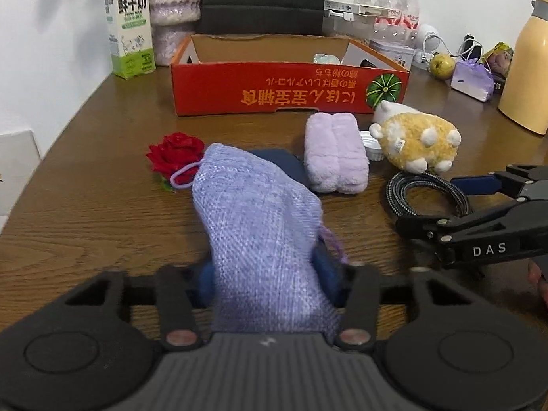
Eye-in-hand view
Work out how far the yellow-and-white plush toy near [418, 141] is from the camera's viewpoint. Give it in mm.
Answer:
~243mm
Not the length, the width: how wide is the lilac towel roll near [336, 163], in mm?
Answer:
~53mm
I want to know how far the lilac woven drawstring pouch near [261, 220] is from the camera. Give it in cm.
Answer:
~14cm
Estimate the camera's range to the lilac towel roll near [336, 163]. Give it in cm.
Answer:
~24cm
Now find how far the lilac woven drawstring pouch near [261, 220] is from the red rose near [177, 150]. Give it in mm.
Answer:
~141mm
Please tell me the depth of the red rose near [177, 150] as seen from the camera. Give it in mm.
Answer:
~249mm
